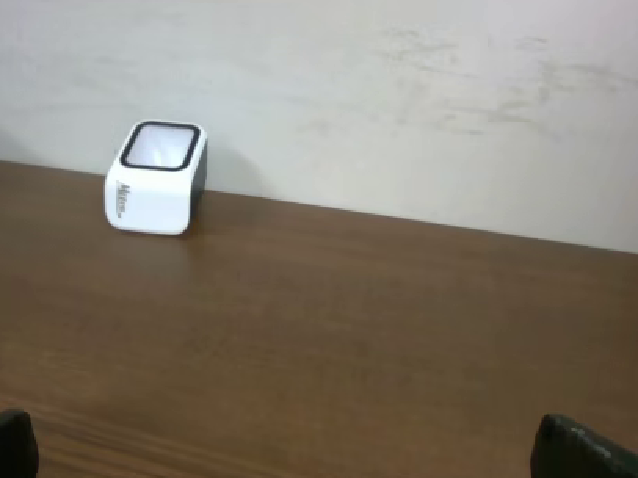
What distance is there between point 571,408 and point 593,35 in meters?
0.365

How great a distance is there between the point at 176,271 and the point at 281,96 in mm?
247

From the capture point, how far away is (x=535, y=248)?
0.593 m

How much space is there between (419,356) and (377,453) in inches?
4.18

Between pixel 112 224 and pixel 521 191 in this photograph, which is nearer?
pixel 112 224

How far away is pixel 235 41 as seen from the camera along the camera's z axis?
0.571m

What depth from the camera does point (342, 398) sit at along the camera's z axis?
0.346 meters

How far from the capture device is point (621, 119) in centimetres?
55.0

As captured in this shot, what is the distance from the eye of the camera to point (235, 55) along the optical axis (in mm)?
577

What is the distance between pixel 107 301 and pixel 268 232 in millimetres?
199

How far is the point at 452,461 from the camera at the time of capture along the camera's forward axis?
31.0cm

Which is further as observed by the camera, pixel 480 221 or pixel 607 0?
pixel 480 221

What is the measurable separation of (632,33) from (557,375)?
0.346 metres

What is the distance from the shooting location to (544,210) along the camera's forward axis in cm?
60.6

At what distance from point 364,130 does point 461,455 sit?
38.1 centimetres

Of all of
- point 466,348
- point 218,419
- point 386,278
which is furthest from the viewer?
point 386,278

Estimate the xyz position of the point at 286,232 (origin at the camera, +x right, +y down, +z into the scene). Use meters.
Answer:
(-0.037, -0.007, 0.564)

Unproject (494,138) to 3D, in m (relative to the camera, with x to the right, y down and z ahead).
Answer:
(0.192, -0.110, 0.576)

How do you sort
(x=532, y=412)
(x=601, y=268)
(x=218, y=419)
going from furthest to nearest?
(x=601, y=268) > (x=532, y=412) > (x=218, y=419)

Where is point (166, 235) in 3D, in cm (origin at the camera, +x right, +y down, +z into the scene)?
(-16.1, -0.3, 52.7)

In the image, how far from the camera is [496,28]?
20.78 inches

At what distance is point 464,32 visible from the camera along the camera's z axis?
1.750ft

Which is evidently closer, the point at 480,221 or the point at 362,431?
the point at 362,431
